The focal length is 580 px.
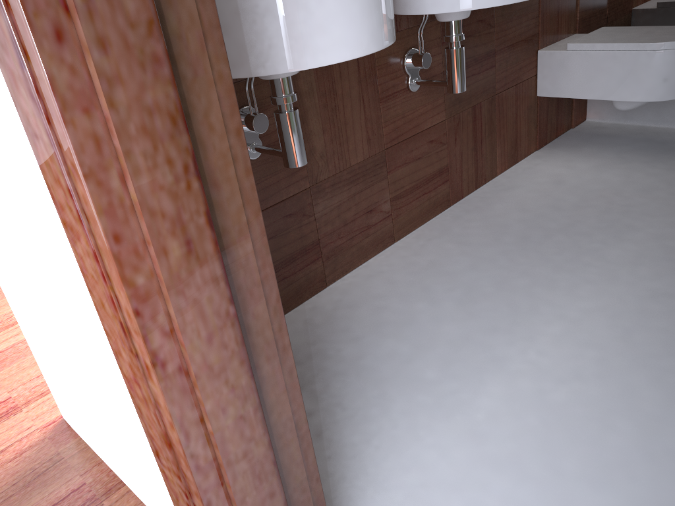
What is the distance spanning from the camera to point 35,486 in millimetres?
1179

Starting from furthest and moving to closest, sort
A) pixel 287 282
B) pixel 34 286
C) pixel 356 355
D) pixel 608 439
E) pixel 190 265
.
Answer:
pixel 287 282
pixel 356 355
pixel 608 439
pixel 34 286
pixel 190 265

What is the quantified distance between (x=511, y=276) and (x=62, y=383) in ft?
3.77

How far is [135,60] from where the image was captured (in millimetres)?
442

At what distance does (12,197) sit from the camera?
2.67 ft

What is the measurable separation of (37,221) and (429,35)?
53.5 inches

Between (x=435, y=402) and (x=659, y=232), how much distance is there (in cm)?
97

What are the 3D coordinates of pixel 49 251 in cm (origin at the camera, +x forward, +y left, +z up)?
(80, 39, 0)

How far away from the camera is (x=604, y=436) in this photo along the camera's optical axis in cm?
110

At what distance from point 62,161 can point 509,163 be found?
82.4 inches

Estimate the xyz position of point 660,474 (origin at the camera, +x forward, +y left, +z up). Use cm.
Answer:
(101, -56, -38)

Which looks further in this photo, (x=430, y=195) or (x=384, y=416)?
(x=430, y=195)

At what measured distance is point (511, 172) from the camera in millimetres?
2295

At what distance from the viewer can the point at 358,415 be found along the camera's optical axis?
123cm

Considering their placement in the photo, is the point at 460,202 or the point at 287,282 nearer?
the point at 287,282

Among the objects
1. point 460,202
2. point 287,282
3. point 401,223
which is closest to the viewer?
point 287,282

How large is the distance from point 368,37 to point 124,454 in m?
0.85

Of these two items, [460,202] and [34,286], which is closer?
[34,286]

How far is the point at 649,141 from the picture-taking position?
93.7 inches

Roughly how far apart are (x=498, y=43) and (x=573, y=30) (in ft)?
1.92

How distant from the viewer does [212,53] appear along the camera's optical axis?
52cm

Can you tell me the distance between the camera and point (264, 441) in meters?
0.65

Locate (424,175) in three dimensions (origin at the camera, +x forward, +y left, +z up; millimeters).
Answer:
(1931, -288, 256)
